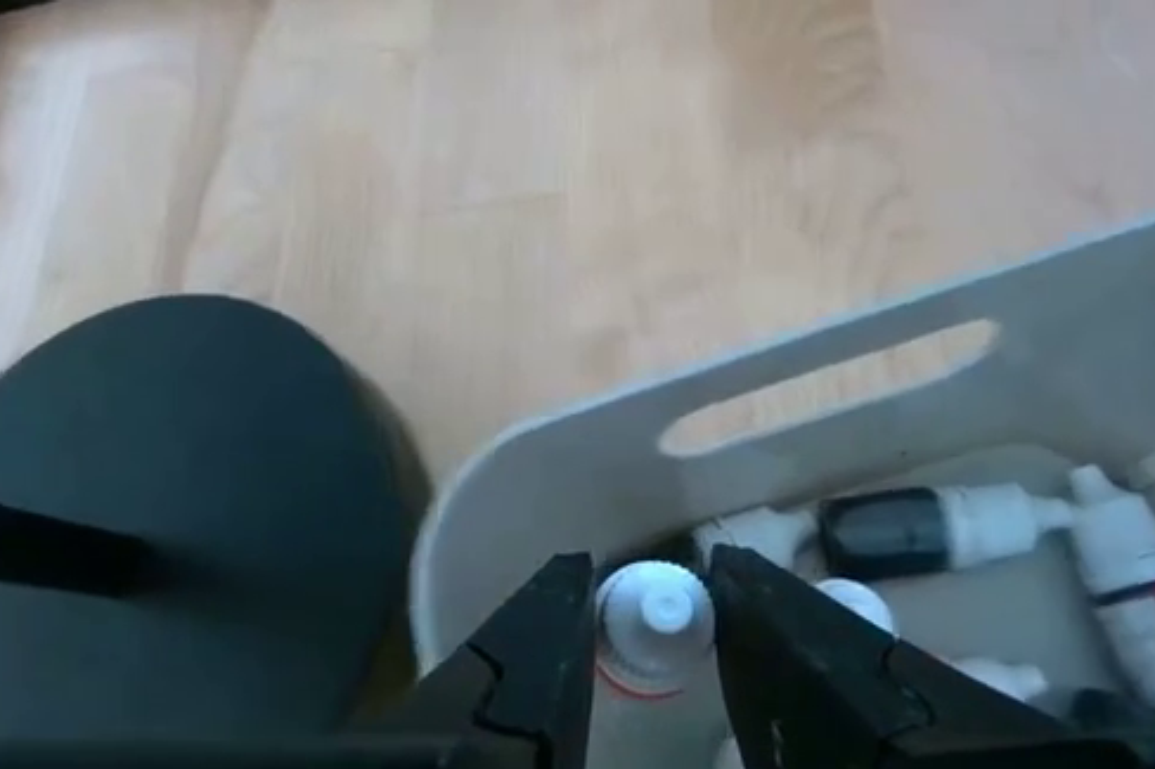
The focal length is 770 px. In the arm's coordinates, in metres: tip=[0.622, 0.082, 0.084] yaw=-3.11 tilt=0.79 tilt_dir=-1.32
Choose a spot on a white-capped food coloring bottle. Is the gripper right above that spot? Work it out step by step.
White-capped food coloring bottle: pixel (652, 621)
Where the gripper would land: (647, 569)
Gap right in the image ≈ 0.002 m
Gap up in the image ≈ -0.009 m
Image right, in the arm's axes = (cos(yaw), sin(yaw)) = (cos(-3.11), sin(-3.11)) = (-1.000, -0.032)
Image up, in the arm's axes = (-sin(yaw), cos(yaw)) = (0.032, -1.000)
Move = gap right * image right + gap up * image up = 0.002 * (-1.000, -0.032) + (-0.009) * (0.032, -1.000) = (-0.002, 0.009) m
Target = tip + move = (0.622, 0.082) + (-0.002, 0.009) = (0.620, 0.091) m
Length of the move = sqrt((-0.002)^2 + 0.009^2) = 0.009 m
Lined up (within 0.02 m)? 0.009 < 0.02, so yes
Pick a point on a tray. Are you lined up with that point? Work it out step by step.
Tray: pixel (1139, 270)
Where the gripper would land: (647, 569)
Gap right in the image ≈ 0.073 m
Gap up in the image ≈ 0.039 m
Image right, in the arm's axes = (cos(yaw), sin(yaw)) = (cos(-3.11), sin(-3.11)) = (-1.000, -0.032)
Image up, in the arm's axes = (-sin(yaw), cos(yaw)) = (0.032, -1.000)
Move = gap right * image right + gap up * image up = 0.073 * (-1.000, -0.032) + 0.039 * (0.032, -1.000) = (-0.072, -0.041) m
Target = tip + move = (0.622, 0.082) + (-0.072, -0.041) = (0.550, 0.041) m
Length of the move = sqrt((-0.072)^2 + (-0.041)^2) = 0.083 m
Lined up (within 0.02 m)? 0.083 >= 0.02, so no
